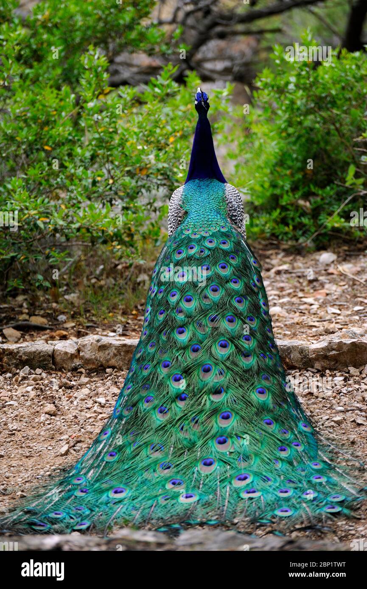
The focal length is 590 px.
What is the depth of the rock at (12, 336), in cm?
568.4
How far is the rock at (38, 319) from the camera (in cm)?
598.4
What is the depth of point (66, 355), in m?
5.195
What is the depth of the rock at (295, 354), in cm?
500.4
